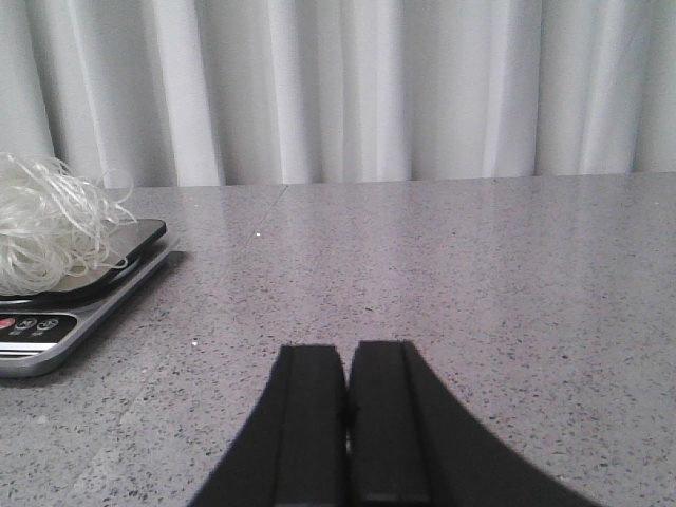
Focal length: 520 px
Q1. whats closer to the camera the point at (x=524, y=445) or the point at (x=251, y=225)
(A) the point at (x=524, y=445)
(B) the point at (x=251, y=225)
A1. A

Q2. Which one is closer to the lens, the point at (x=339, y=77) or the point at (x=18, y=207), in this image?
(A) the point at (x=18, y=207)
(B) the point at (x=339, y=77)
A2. A

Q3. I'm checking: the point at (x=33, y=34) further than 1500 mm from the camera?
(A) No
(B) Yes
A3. A

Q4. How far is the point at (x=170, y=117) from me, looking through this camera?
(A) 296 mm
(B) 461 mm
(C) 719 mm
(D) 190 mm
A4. C

